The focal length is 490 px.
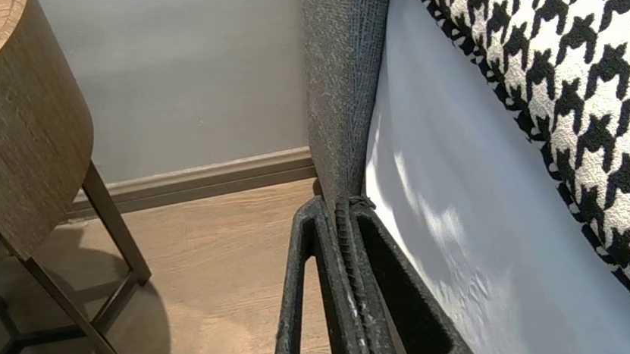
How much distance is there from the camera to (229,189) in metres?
0.920

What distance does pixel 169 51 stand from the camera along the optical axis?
0.679 metres

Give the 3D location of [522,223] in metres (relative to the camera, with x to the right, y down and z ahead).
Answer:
(0.112, 0.026, 0.272)

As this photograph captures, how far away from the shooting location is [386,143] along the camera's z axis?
432 mm

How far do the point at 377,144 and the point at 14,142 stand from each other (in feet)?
0.990

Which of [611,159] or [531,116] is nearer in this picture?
[611,159]

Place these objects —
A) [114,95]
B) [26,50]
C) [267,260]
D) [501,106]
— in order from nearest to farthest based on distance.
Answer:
[501,106] → [26,50] → [114,95] → [267,260]

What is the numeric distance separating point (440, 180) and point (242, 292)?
552 mm

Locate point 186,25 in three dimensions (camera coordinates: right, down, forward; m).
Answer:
(-0.175, -0.206, 0.656)

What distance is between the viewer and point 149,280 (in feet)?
2.736

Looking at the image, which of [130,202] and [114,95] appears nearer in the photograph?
[114,95]

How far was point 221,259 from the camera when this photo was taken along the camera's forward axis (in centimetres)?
85.9

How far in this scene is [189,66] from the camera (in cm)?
69.9

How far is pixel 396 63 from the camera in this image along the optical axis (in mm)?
374

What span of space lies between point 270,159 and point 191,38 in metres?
0.255

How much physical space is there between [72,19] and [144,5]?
0.098m

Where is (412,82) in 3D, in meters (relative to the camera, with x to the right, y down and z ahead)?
(0.067, -0.066, 0.351)

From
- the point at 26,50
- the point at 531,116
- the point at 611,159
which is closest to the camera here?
the point at 611,159

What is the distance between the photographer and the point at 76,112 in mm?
401

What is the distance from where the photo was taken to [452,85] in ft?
0.992

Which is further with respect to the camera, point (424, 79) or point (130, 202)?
point (130, 202)

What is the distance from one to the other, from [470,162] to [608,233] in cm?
13.4

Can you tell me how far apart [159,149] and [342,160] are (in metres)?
0.408
